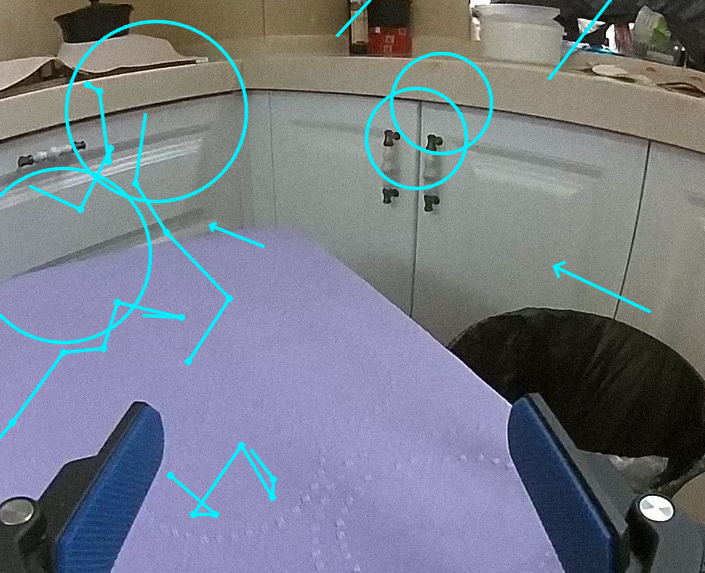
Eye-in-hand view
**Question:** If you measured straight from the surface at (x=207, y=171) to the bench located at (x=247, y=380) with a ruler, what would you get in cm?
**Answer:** 71.5 cm

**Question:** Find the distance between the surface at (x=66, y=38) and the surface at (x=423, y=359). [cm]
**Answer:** 103.3 cm

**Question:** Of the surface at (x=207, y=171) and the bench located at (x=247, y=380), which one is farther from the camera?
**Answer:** the surface at (x=207, y=171)

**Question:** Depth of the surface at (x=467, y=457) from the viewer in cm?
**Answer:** 24.6 cm

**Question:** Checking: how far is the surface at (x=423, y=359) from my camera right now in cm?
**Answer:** 32.7 cm

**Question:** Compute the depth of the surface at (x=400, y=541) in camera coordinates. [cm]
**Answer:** 20.1 cm

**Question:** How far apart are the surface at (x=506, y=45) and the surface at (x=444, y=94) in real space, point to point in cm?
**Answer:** 33.5 cm

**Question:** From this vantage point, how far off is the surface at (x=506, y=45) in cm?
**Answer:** 86.0 cm

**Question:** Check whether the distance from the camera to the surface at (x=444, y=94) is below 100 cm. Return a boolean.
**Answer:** true

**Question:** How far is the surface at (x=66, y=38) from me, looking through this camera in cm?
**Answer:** 85.5 cm

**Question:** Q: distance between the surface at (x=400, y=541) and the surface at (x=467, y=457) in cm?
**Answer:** 6.4 cm

